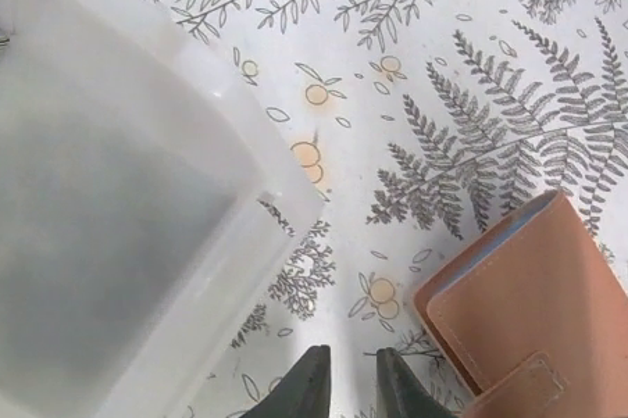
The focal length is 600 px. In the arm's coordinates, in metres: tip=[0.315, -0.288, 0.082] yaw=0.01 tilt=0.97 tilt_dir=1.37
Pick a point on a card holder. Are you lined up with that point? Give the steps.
Card holder: pixel (525, 311)
Where the gripper would land if lowered vertically: (295, 346)
Gap right in the picture ~ 0.082 m
Gap up in the picture ~ 0.013 m
Picture right, in the arm's axes = (cos(yaw), sin(yaw)) = (cos(0.01), sin(0.01)) = (1.000, 0.010)
Picture up, in the arm's axes = (-sin(yaw), cos(yaw)) = (-0.010, 1.000)
Move = gap right * picture right + gap up * picture up = 0.082 * (1.000, 0.010) + 0.013 * (-0.010, 1.000) = (0.082, 0.014) m
Target = tip + move = (0.315, -0.288) + (0.082, 0.014) = (0.397, -0.274) m
Distance to move = sqrt(0.082**2 + 0.014**2) = 0.083 m
Lined up (within 0.02 m)? 0.083 >= 0.02, so no
